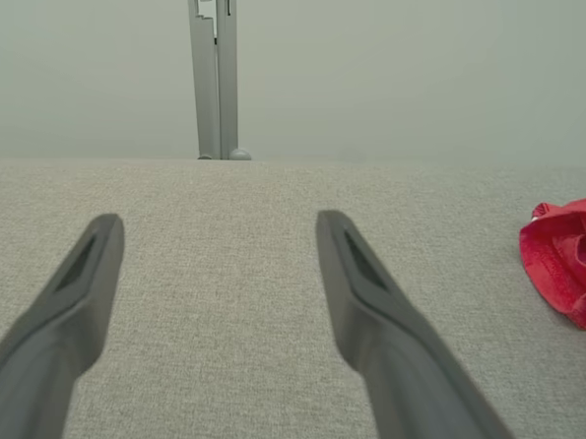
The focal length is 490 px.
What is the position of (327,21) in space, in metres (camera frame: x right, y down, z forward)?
(0.052, -0.304, 0.748)

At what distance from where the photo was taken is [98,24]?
72.6cm

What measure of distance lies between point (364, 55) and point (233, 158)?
0.276 m

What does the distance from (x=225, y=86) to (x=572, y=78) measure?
0.530 metres

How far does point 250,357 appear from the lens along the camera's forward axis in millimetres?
271

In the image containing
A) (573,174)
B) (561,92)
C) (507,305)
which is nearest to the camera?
(507,305)

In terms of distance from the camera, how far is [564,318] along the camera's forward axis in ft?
1.041

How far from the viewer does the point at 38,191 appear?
0.422 m

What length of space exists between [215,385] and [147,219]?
0.171 metres

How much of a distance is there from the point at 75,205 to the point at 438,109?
618 millimetres

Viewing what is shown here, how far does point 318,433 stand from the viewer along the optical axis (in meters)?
0.240

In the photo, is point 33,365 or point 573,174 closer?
point 33,365

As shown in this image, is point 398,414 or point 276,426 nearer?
point 398,414

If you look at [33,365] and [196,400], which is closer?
[33,365]

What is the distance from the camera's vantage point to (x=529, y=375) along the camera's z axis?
27.9 centimetres

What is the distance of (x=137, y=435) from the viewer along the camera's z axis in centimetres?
22.8

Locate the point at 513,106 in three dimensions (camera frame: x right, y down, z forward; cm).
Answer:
(34.1, -17.9, 82.4)

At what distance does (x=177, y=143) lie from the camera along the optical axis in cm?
83.5

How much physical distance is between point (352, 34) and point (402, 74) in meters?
0.102

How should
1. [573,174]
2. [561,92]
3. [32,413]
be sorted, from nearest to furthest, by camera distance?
1. [32,413]
2. [573,174]
3. [561,92]

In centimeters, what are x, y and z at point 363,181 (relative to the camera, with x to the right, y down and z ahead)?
(6.4, -3.6, 47.1)

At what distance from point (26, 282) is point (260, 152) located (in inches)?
23.12

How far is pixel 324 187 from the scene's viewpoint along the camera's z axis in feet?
1.489
